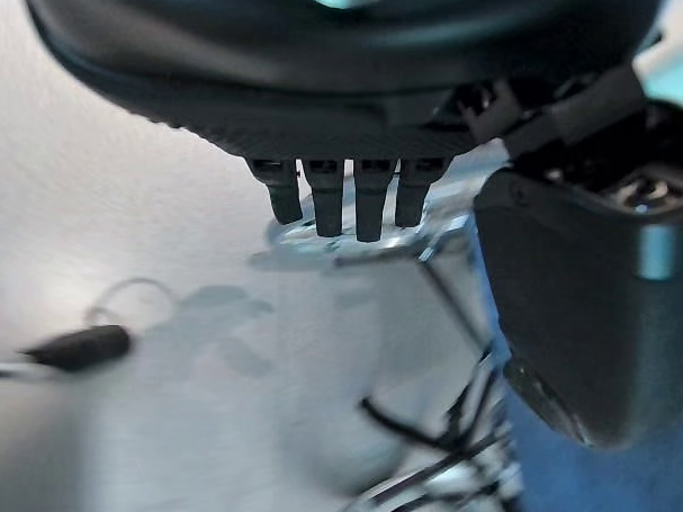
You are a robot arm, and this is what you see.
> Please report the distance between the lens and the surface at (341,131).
Maybe 0.065 metres.
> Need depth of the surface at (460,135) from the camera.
About 0.066 metres.
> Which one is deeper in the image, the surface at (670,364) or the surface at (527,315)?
The surface at (527,315) lies farther out.
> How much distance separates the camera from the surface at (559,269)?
Approximately 0.059 metres.
